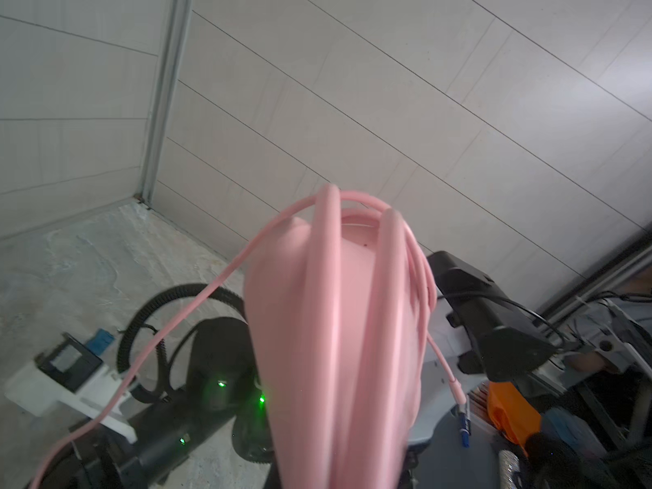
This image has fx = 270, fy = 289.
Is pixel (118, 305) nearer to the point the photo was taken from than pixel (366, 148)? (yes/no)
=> yes
